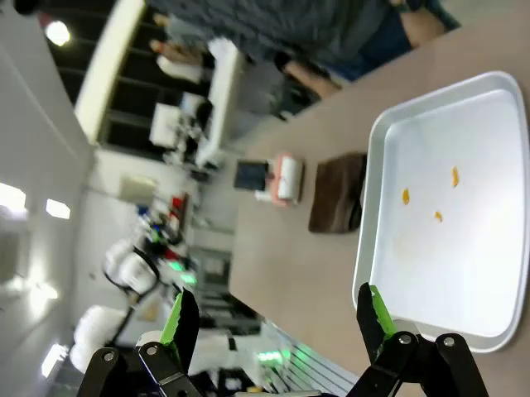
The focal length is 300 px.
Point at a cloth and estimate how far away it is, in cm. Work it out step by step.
Pixel: (335, 204)
Endpoints: (333, 233), (341, 155)
Apparent size = sqrt((341 - 333)**2 + (233 - 155)**2) = 78 px
True size ~ 16.4 cm
Depth = focal length * true size / apparent size = 300 * 16.4 / 78 = 63.1 cm
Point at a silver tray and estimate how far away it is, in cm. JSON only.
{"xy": [447, 274], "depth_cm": 35.8}
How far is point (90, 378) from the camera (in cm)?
7.6
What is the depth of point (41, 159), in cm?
283.6
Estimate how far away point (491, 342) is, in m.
0.259
